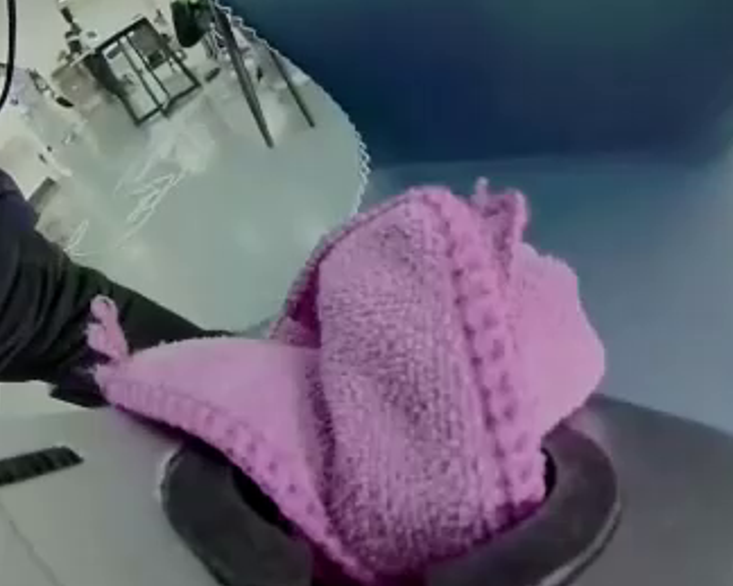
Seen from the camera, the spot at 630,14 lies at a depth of 12.8 cm.
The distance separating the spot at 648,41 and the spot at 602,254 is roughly 15.1 cm.
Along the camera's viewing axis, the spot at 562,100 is 19.4 cm out.
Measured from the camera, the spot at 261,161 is 126.8 cm away.
